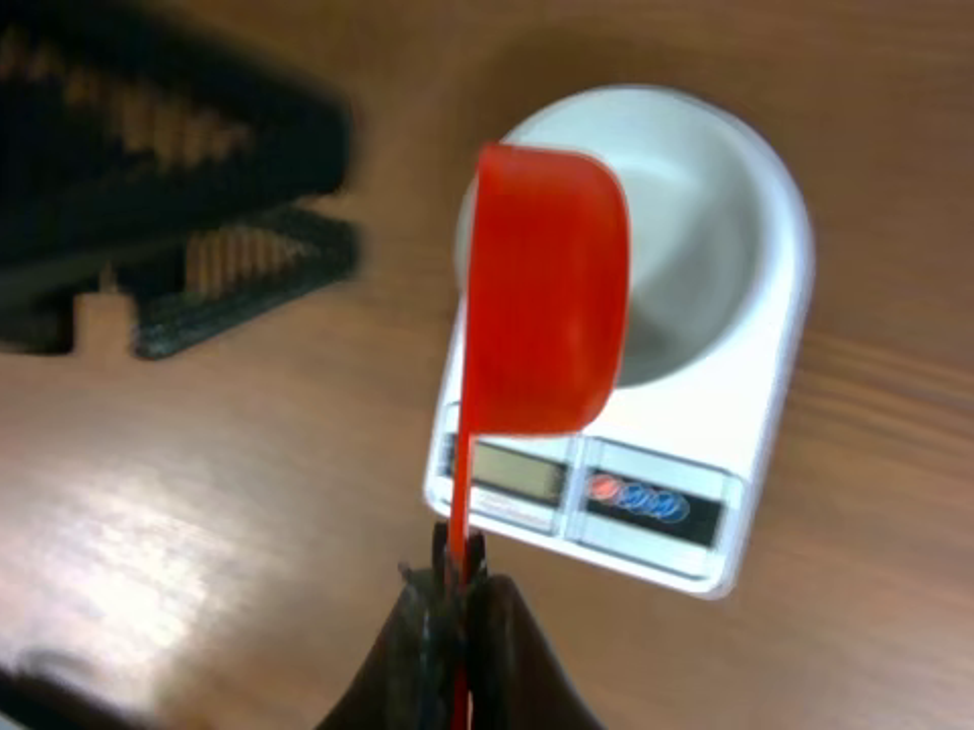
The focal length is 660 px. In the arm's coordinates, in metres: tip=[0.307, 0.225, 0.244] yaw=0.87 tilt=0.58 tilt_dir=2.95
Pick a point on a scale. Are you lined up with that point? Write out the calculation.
Scale: at (630, 495)
Spot straight below the gripper: (622, 468)
Offset right in the picture ≈ 0.003 m
Offset up in the picture ≈ -0.013 m
Picture right, in the arm's axes = (cos(yaw), sin(yaw)) = (cos(0.87), sin(0.87)) = (0.645, 0.764)
Picture up, in the arm's axes = (-sin(yaw), cos(yaw)) = (-0.764, 0.645)
Move = offset right × picture right + offset up × picture up = 0.003 × (0.645, 0.764) + (-0.013) × (-0.764, 0.645) = (0.012, -0.006) m
New position = tip + move = (0.307, 0.225) + (0.012, -0.006) = (0.319, 0.219) m
Length of the move = √(0.012² + (-0.006)²) = 0.013 m
Lined up (within 0.02 m)? 0.013 < 0.02, so yes
